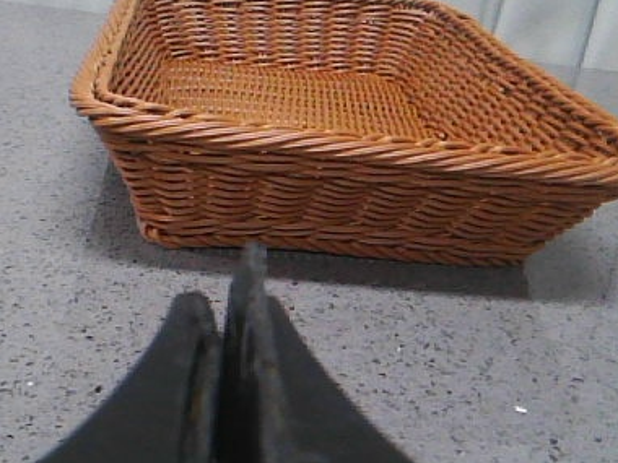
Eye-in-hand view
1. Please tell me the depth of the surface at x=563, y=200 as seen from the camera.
0.325 meters.
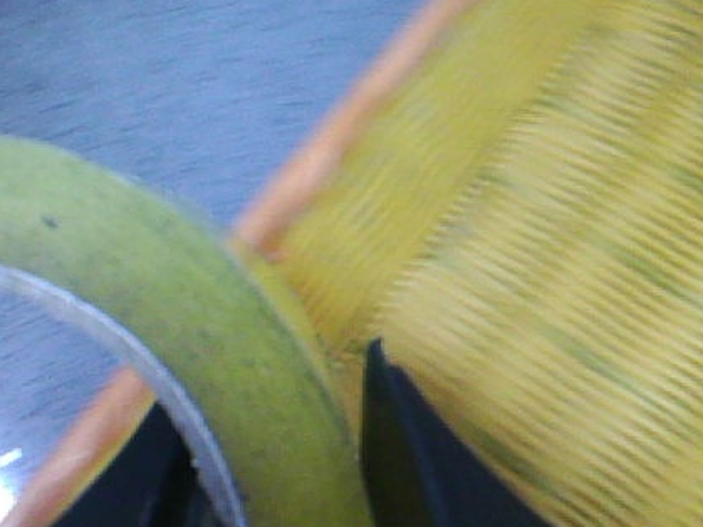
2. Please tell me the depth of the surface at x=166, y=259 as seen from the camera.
0.094 meters.
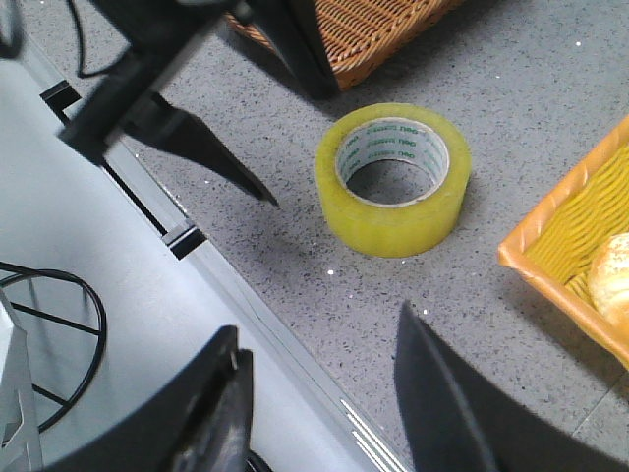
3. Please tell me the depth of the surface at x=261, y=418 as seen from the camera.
1.104 meters.
